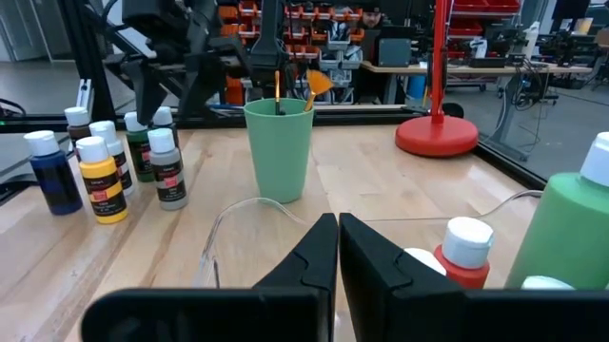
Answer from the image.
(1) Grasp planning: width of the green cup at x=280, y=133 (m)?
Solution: Around 0.070 m across.
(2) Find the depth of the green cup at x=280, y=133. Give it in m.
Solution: Around 0.350 m.
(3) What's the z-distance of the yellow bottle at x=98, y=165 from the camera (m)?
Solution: Depth: 0.333 m.
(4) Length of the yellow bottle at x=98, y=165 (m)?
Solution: About 0.102 m.
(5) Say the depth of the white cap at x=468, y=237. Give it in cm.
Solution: Maybe 18.6 cm.
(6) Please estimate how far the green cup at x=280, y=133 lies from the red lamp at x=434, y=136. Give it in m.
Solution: ~0.326 m
